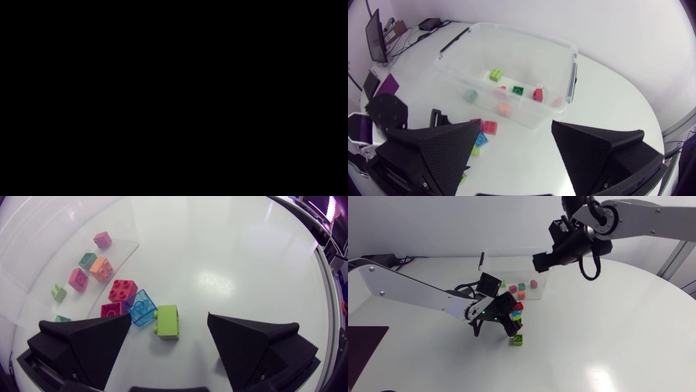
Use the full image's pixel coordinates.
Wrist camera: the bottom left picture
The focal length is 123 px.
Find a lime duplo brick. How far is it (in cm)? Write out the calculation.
Location: (167, 324)
Endpoints: (156, 321), (178, 321)
Span in pixels = 178 − 156 = 22 px
True span ≈ 2.1 cm
Depth = focal length × true span ÷ span in pixels = 123 × 2.1 ÷ 22 = 11.7 cm
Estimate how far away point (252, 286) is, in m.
0.152
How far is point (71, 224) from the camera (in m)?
0.093
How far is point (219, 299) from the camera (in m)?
0.151
